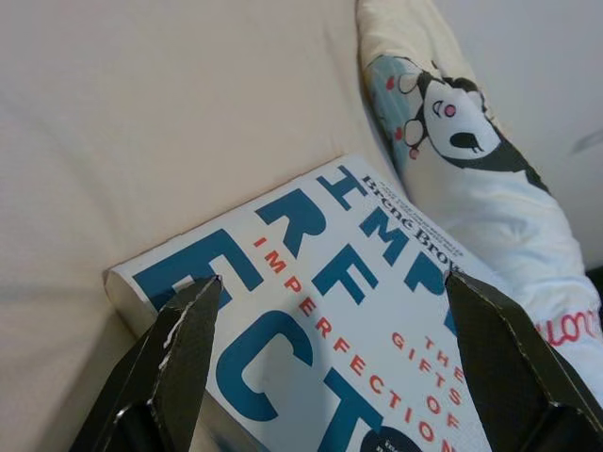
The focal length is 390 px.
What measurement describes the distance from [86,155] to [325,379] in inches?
4.26

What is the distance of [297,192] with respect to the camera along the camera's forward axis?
0.185 meters

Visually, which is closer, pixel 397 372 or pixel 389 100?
pixel 397 372

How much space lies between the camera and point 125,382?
0.069 meters

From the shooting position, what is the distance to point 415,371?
16.7 centimetres

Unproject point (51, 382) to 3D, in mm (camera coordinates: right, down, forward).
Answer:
(-62, 39, 94)

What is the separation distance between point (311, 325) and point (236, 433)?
46 millimetres

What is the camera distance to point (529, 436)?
7.1 cm

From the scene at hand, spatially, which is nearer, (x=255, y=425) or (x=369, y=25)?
(x=255, y=425)

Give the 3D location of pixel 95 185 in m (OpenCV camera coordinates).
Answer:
(-0.066, -0.012, 0.121)

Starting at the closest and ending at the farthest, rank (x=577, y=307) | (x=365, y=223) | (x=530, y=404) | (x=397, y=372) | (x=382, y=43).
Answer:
(x=530, y=404)
(x=397, y=372)
(x=365, y=223)
(x=577, y=307)
(x=382, y=43)

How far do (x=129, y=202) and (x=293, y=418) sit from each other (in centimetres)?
8.7

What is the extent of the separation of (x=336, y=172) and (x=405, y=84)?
23.3cm

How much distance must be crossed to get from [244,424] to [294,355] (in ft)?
0.096

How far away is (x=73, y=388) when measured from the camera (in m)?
0.097

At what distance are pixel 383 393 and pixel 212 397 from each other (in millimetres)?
72

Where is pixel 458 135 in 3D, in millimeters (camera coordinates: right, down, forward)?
(150, -87, 372)

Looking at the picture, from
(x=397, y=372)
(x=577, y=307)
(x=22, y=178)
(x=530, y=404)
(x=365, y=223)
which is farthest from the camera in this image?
(x=577, y=307)

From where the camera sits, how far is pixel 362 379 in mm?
145

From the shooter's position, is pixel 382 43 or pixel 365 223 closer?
pixel 365 223

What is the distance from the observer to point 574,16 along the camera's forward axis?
0.848 meters

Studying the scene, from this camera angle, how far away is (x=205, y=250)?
131mm

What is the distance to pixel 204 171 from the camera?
161 mm
